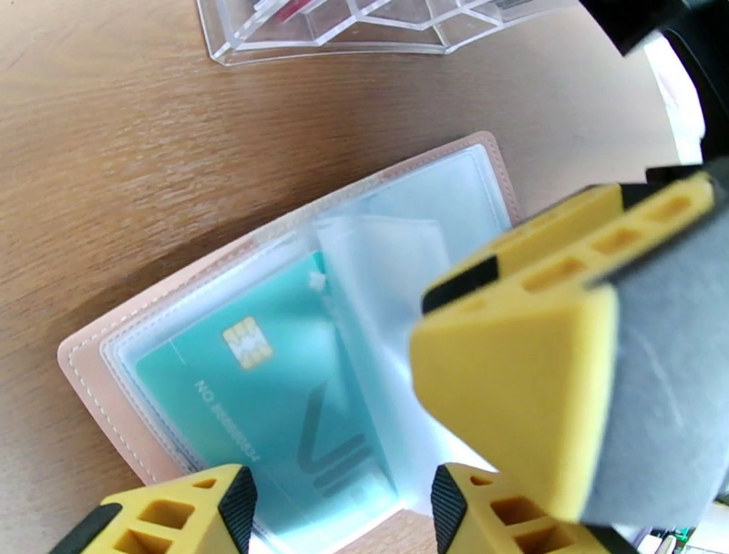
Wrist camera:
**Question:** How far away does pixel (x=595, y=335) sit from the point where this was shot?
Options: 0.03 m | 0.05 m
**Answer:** 0.03 m

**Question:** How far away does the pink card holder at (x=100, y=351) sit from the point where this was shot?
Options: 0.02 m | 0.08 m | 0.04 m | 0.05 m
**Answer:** 0.08 m

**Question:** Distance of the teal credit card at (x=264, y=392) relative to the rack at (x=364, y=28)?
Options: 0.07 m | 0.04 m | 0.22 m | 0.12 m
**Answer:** 0.12 m

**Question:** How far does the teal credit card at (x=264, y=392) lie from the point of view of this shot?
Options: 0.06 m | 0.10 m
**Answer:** 0.10 m

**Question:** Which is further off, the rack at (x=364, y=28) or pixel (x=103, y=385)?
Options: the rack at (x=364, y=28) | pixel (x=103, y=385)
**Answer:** the rack at (x=364, y=28)

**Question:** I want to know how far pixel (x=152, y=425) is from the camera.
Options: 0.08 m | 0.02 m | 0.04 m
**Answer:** 0.08 m

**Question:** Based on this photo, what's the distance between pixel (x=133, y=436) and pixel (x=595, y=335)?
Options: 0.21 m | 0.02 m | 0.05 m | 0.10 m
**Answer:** 0.10 m

